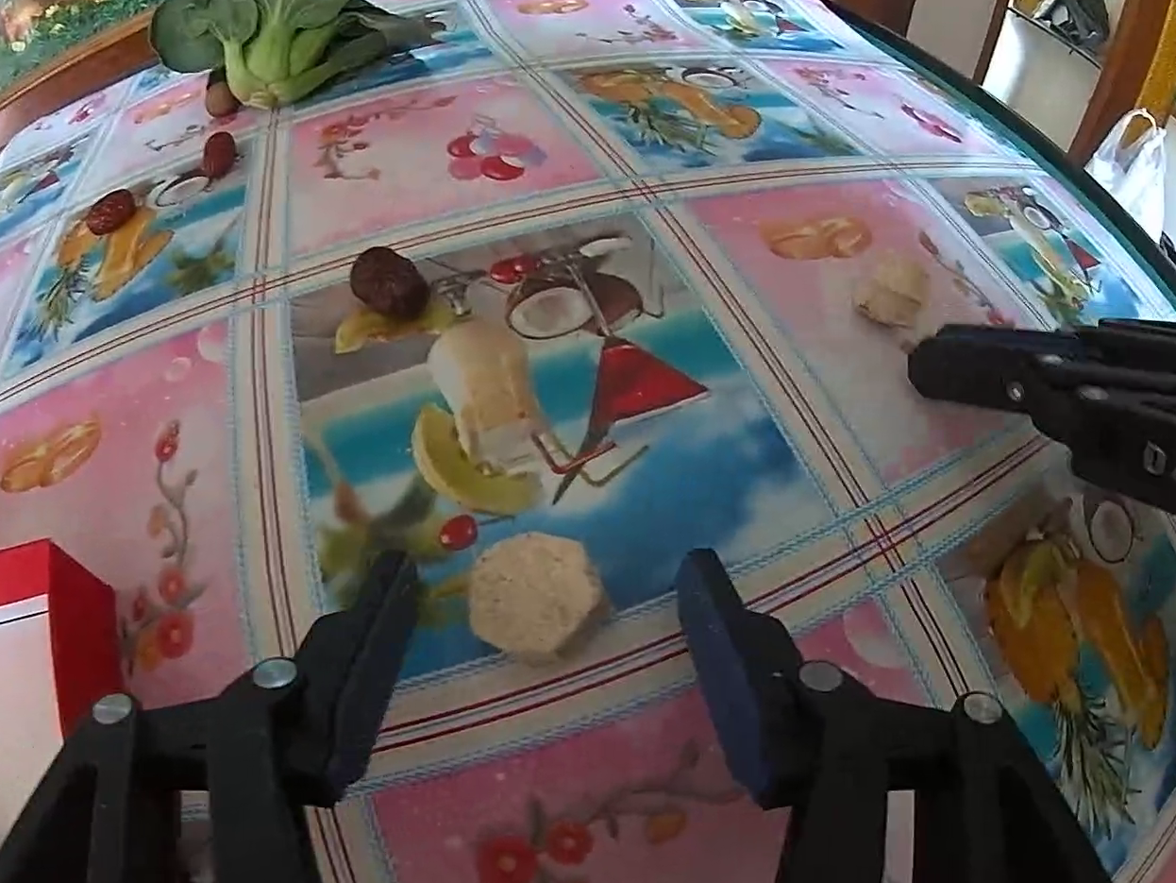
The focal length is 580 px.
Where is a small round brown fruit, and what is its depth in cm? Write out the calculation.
Pixel: (386, 282)
Edge pixels: (374, 310), (405, 258)
Size in the image = √((405 - 374)² + (310 - 258)²) = 61 px
True size ≈ 1.8 cm
Depth = focal length · true size / size in the image = 580 · 1.8 / 61 = 17.1 cm
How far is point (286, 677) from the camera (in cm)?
7.2
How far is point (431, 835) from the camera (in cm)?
9.3
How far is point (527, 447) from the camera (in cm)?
14.6
